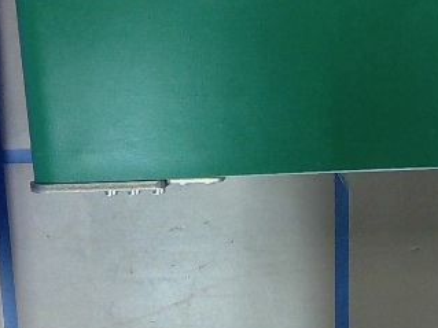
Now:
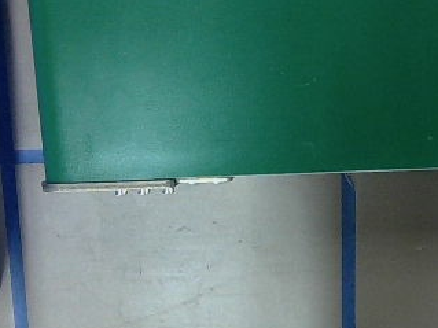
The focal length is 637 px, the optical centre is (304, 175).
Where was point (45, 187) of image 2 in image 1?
[34, 187]
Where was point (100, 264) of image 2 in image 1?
[91, 265]
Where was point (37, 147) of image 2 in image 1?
[26, 147]
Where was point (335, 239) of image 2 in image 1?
[328, 239]
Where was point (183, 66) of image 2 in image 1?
[173, 65]
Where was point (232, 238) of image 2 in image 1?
[224, 238]
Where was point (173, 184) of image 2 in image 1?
[164, 185]
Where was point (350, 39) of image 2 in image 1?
[343, 37]
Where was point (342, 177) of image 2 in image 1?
[335, 177]
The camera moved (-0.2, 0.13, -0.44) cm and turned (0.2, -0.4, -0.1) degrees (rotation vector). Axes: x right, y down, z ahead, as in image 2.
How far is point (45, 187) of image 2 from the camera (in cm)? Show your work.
Same point in image 1: (34, 187)
Lens distortion: small
With the camera's turn undone = (34, 187) rotated by (-0.2, 0.4, 0.1) degrees = (39, 189)
Parallax in x = 39 − 45 = -6 px, too small to triangulate
Depth ≈ 37.9 cm
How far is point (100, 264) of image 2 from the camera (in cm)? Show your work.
Same point in image 1: (91, 265)
Lens distortion: small
With the camera's turn undone = (91, 265) rotated by (-0.2, 0.4, 0.1) degrees = (96, 267)
Parallax in x = 96 − 100 = -4 px, too small to triangulate
Depth ≈ 45.7 cm
